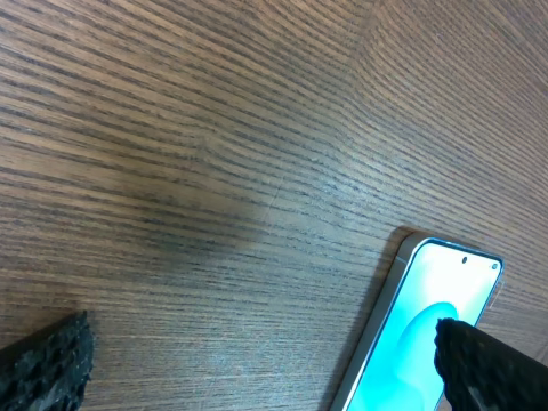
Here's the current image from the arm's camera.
In order to align with the phone, should the arm translate left or right?
=> right
How far forward of the tool tip is the phone, along the tool axis in centimeters? Digits only.
=> 5.6
